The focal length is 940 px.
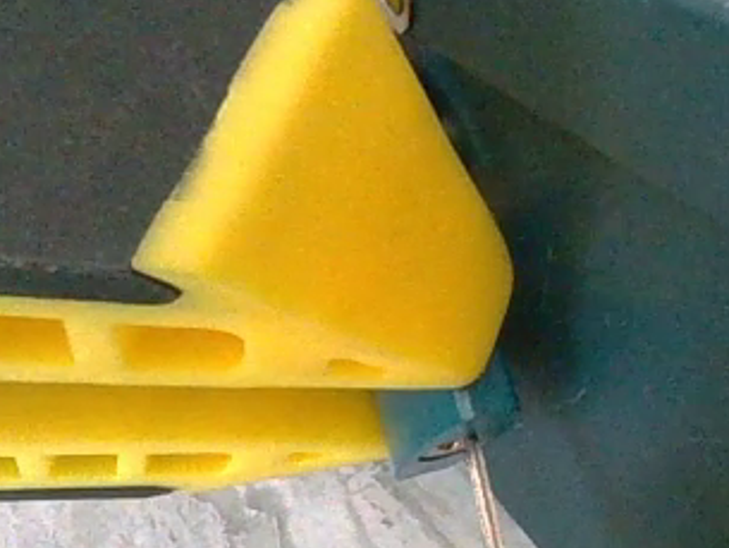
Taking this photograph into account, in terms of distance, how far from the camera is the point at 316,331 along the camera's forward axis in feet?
0.252

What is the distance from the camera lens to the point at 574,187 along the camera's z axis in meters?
0.089

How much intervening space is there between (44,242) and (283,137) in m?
0.019

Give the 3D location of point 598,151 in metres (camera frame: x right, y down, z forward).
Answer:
(0.021, -0.011, 0.083)

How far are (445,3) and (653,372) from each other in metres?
0.042

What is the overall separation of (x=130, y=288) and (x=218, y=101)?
16 mm

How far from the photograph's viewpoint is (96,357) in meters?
0.082

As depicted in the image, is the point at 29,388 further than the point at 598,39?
Yes

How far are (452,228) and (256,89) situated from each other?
2.4 centimetres

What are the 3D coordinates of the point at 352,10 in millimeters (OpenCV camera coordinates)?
(-1, -22, 81)

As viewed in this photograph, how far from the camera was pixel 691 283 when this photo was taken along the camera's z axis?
0.077 m

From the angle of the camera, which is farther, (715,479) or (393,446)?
(393,446)

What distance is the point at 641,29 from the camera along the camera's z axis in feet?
0.223

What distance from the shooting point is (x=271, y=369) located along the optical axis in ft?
0.278

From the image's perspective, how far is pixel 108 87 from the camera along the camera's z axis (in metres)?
0.072

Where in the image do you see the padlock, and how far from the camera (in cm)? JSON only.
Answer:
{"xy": [460, 405], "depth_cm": 9.5}

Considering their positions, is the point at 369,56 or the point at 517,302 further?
the point at 517,302

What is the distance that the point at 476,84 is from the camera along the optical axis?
0.330ft

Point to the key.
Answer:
(493, 532)
